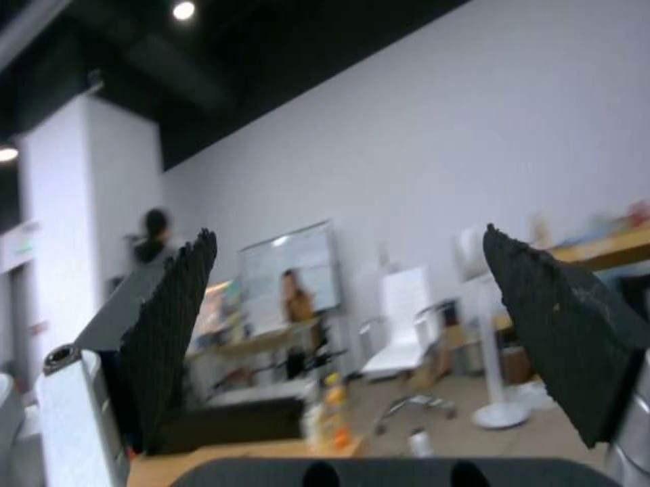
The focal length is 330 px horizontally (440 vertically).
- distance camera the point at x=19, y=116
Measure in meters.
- Around 3.982 meters
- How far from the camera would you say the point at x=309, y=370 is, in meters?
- Around 2.863 meters
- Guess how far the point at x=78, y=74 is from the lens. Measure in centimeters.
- Around 360.7 centimeters
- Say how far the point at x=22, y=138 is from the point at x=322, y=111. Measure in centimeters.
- Around 381.2 centimeters
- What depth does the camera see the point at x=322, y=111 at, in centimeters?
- Around 460.7 centimeters
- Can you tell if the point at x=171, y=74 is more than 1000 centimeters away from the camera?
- No
